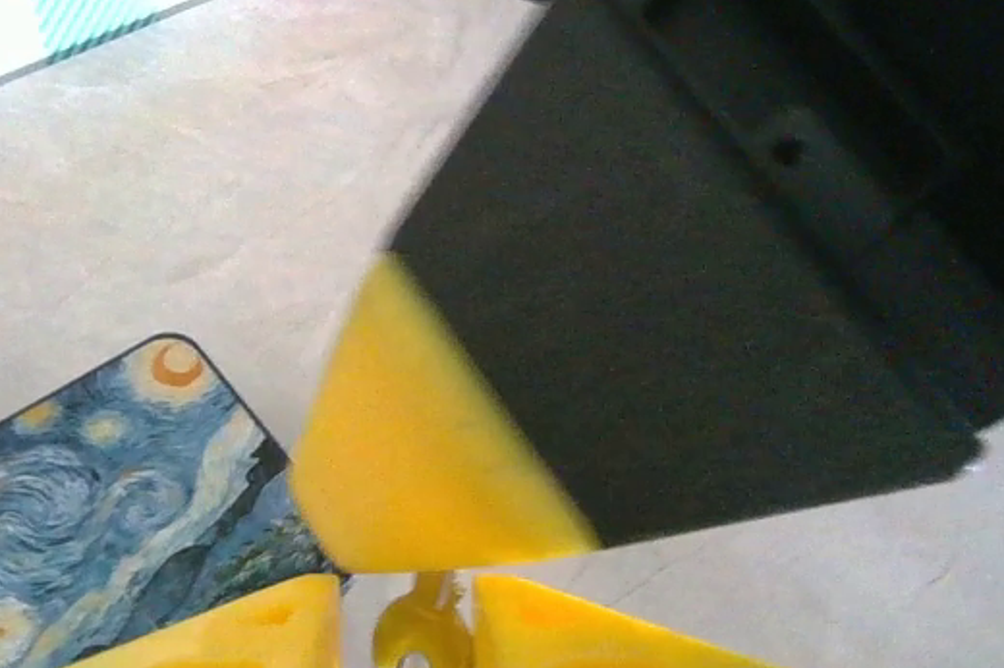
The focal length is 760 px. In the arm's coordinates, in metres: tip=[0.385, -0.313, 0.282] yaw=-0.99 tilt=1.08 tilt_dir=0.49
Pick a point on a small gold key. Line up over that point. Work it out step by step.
Small gold key: pixel (421, 651)
Where the gripper would land: (404, 615)
Offset right in the image ≈ 0.004 m
Offset up in the image ≈ -0.004 m
Image right, in the arm's axes = (cos(yaw), sin(yaw)) = (cos(-0.99), sin(-0.99)) = (0.549, -0.836)
Image up, in the arm's axes = (-sin(yaw), cos(yaw)) = (0.836, 0.549)
Move = offset right · image right + offset up · image up = 0.004 · (0.549, -0.836) + (-0.004) · (0.836, 0.549) = (-0.001, -0.006) m
Target = tip + move = (0.385, -0.313) + (-0.001, -0.006) = (0.384, -0.319) m
Distance to move = √((-0.001)² + (-0.006)²) = 0.006 m
Lined up already (within 0.02 m)? 0.006 < 0.02, so yes
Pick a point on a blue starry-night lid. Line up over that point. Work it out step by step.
Blue starry-night lid: pixel (4, 539)
Where the gripper would land: (404, 615)
Offset right in the image ≈ -0.106 m
Offset up in the image ≈ 0.066 m
Image right, in the arm's axes = (cos(yaw), sin(yaw)) = (cos(-0.99), sin(-0.99)) = (0.549, -0.836)
Image up, in the arm's axes = (-sin(yaw), cos(yaw)) = (0.836, 0.549)
Move = offset right · image right + offset up · image up = -0.106 · (0.549, -0.836) + 0.066 · (0.836, 0.549) = (-0.003, 0.125) m
Target = tip + move = (0.385, -0.313) + (-0.003, 0.125) = (0.382, -0.188) m
Distance to move = √((-0.003)² + 0.125²) = 0.125 m
Lined up already (within 0.02 m)? 0.125 ≥ 0.02, so no
